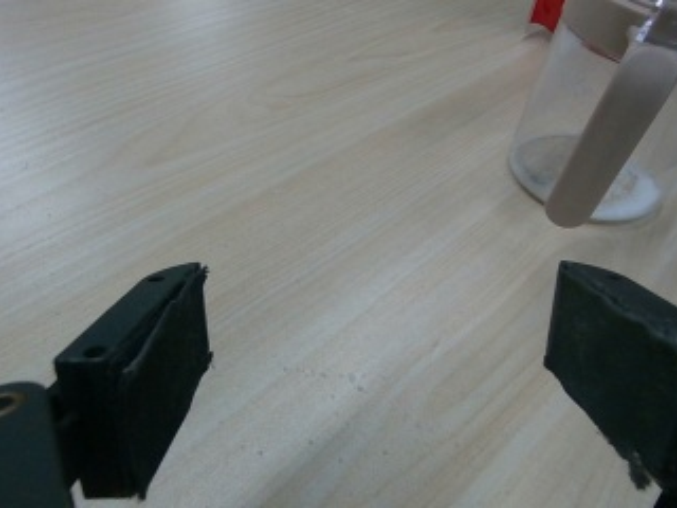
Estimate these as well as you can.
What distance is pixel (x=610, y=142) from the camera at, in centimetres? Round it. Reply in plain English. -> The depth of pixel (x=610, y=142) is 16 centimetres.
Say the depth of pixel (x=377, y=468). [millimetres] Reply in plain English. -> The distance between the lens and pixel (x=377, y=468) is 144 millimetres.
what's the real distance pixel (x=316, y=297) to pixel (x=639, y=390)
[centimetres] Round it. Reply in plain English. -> Between pixel (x=316, y=297) and pixel (x=639, y=390), the distance is 13 centimetres.
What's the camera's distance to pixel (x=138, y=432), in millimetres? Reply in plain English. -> From the lens, pixel (x=138, y=432) is about 69 millimetres away.
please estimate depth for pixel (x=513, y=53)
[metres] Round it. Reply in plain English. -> From the lens, pixel (x=513, y=53) is about 0.34 metres away.
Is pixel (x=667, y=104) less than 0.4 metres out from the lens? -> Yep
